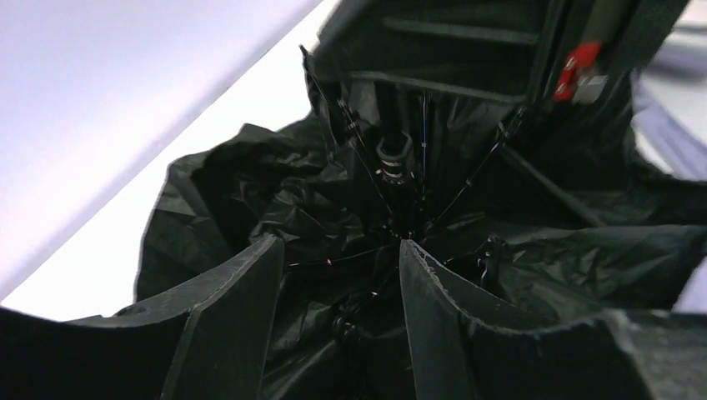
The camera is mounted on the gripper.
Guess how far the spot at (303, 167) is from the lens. Approx. 11.5 inches.
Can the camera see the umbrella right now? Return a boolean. True
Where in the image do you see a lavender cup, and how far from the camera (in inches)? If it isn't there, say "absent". absent
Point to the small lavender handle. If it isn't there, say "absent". absent
